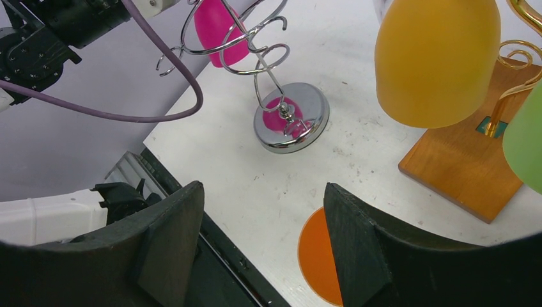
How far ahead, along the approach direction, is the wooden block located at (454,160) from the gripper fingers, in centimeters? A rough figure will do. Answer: Approximately 13 cm
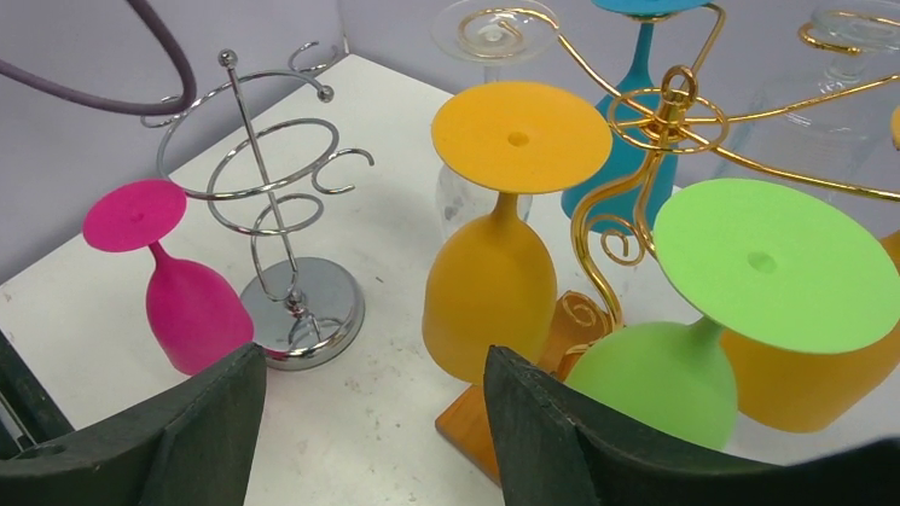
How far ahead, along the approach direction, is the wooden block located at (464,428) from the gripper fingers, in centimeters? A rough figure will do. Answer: Approximately 13 cm
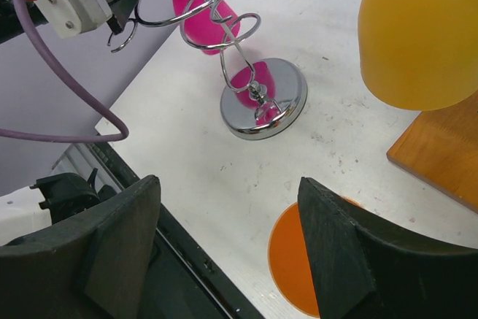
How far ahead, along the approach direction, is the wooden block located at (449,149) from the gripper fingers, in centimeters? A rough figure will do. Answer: Approximately 13 cm
